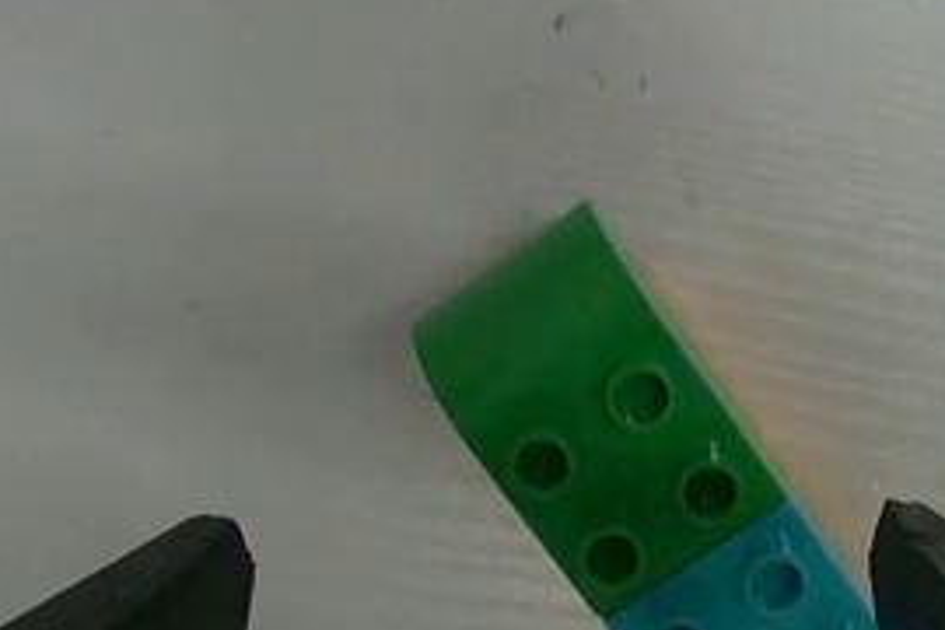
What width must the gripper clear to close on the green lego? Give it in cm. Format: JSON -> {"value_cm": 3.1}
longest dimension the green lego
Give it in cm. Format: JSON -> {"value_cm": 4.9}
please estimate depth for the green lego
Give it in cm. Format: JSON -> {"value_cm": 18.5}
